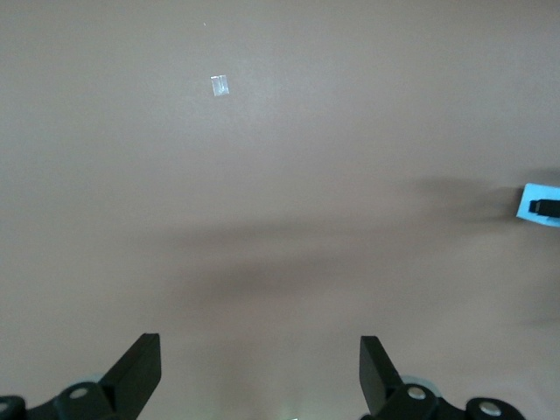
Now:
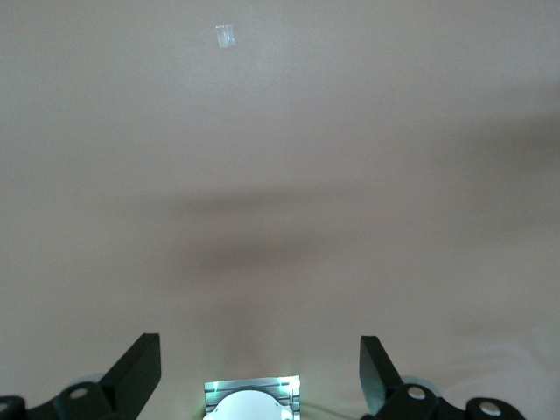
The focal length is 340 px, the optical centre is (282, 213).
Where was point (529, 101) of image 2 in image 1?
[512, 140]
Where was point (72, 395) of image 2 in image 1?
on the gripper
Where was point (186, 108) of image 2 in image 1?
[182, 153]
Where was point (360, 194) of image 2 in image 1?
[353, 232]
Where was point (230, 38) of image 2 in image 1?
[224, 88]
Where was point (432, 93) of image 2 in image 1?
[418, 134]
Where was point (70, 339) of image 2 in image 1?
[61, 385]
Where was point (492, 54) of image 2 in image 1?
[473, 98]
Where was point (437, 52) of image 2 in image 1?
[420, 97]
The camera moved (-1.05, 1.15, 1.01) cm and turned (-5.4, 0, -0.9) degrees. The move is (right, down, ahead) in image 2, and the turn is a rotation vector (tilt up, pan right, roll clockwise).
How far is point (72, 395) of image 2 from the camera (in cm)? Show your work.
In image 1: it moves with the camera, so can't triangulate
Depth ≈ 10.2 cm
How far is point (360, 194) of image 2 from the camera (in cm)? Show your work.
In image 1: (353, 232)
Lens distortion: small
Corrected for the turn = (353, 232) rotated by (5.4, 0, 0.9) degrees = (353, 201)
Disparity in x = 353 - 360 = -7 px, too small to triangulate
Depth ≈ 60.2 cm
